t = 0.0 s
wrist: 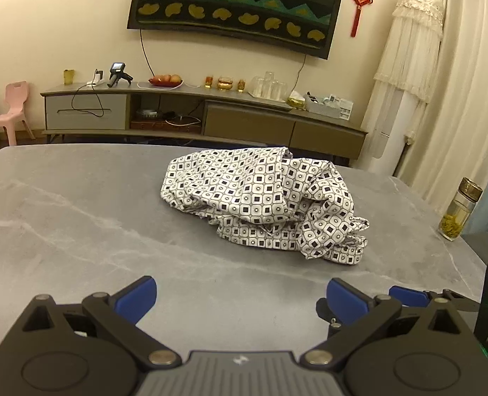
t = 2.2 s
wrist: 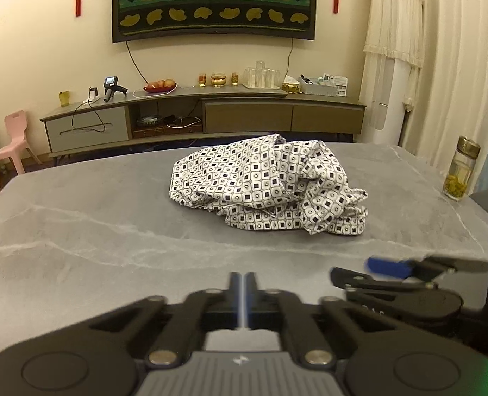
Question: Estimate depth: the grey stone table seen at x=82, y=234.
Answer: 0.35 meters.

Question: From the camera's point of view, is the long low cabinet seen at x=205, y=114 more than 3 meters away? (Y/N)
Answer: N.

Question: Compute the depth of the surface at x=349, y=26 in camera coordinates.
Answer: 1.66 meters.

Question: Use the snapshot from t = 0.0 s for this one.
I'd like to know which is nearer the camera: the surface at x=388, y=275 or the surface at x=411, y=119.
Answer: The surface at x=388, y=275.

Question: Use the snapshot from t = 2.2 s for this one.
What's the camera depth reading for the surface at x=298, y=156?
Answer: 0.34 meters.

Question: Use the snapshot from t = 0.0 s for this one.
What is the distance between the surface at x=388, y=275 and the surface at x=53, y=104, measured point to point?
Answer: 1.90 meters.

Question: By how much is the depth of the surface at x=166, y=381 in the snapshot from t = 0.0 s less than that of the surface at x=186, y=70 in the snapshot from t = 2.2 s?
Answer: 1.67 meters.

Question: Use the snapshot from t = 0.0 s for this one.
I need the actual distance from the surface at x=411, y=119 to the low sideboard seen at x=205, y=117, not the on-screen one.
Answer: 1.49 meters.

